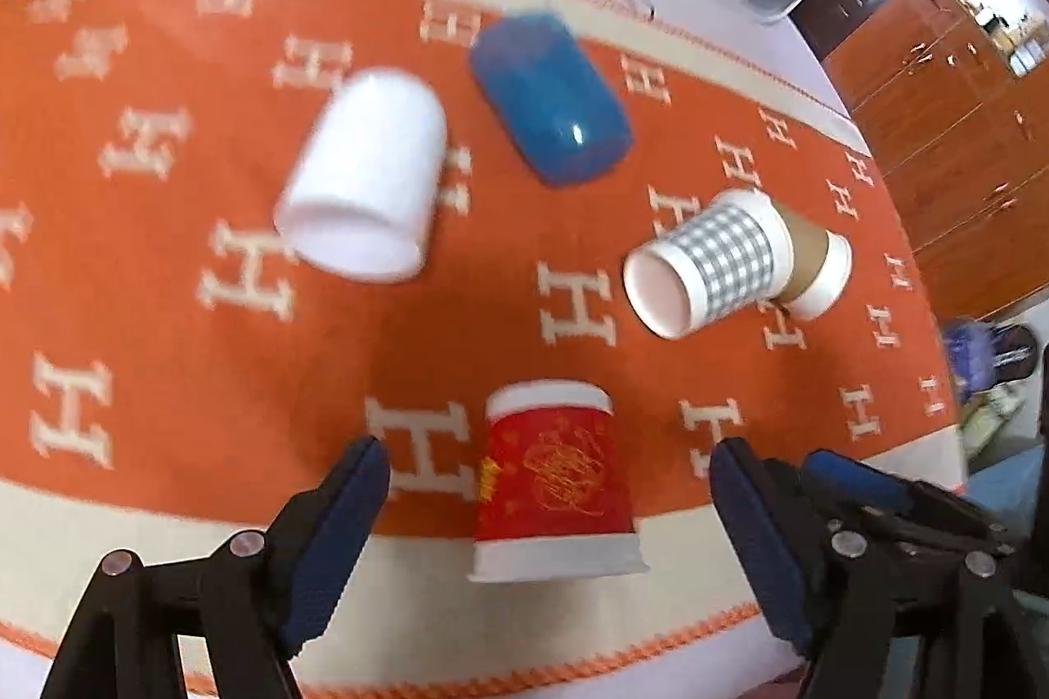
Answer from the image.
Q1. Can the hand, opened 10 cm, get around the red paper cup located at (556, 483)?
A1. yes

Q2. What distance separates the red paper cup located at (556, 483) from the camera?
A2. 180 mm

